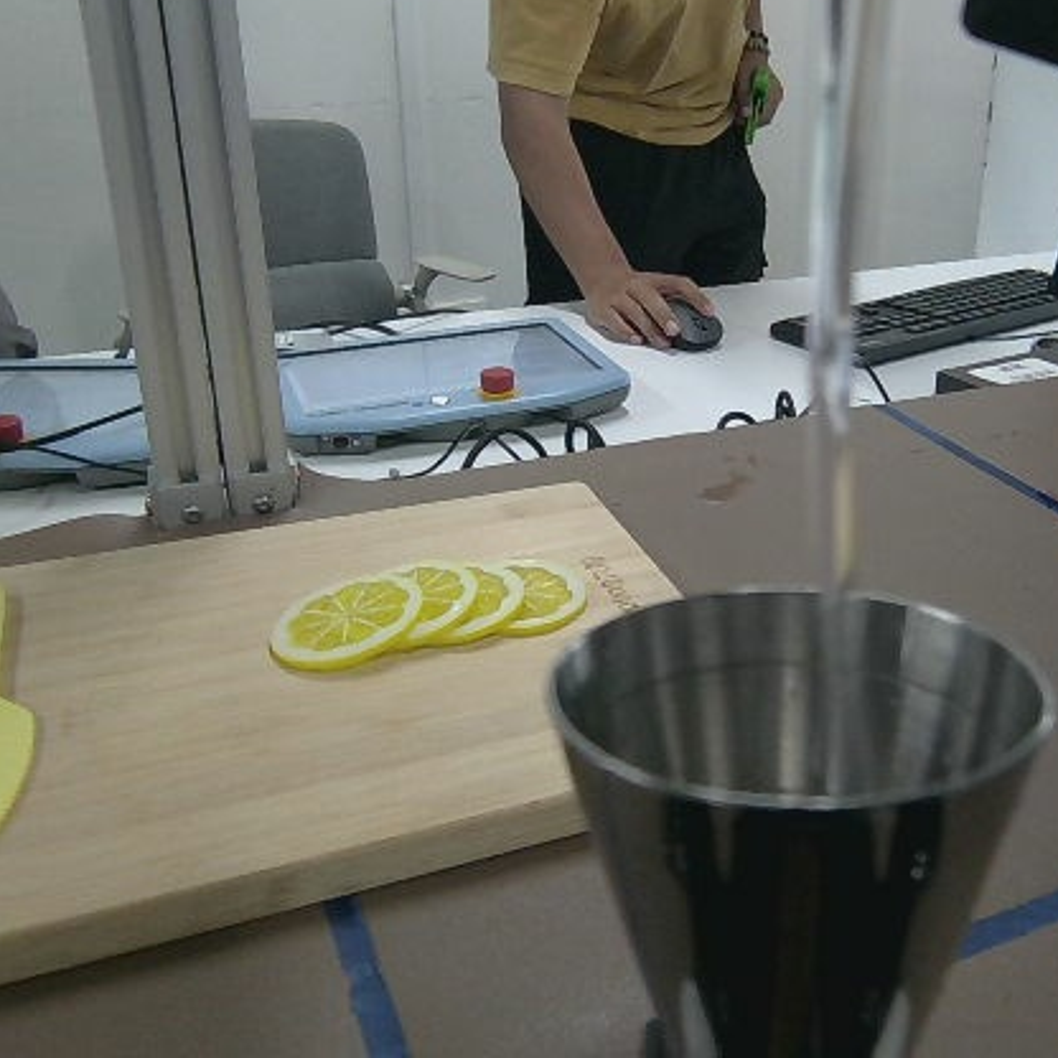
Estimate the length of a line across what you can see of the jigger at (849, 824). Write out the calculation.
Physical size ≈ 3.9 cm
Endpoints: (591, 824), (1008, 824)
Size in pixels = 1008 - 591 = 417 px
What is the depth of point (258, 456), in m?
0.58
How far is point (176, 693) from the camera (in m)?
0.42
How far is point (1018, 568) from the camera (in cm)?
56.2
